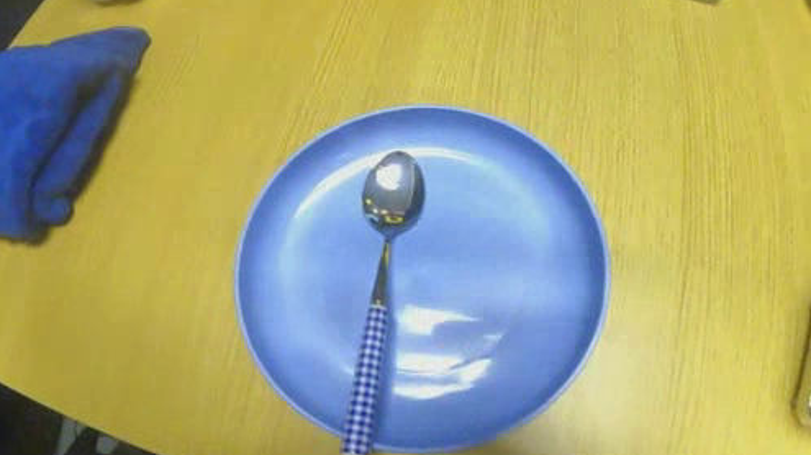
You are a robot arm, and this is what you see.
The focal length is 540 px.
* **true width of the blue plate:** 20.6 centimetres
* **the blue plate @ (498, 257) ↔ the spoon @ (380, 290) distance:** 7.0 centimetres
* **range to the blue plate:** 30.1 centimetres
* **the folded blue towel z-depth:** 28.3 centimetres
